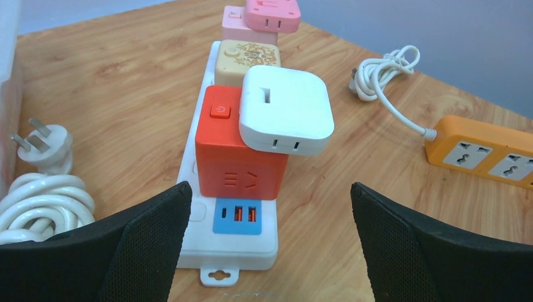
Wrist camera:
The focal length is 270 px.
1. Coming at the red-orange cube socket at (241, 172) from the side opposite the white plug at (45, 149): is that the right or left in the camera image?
Right.
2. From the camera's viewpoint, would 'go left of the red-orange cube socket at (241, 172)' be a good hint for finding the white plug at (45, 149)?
Yes.
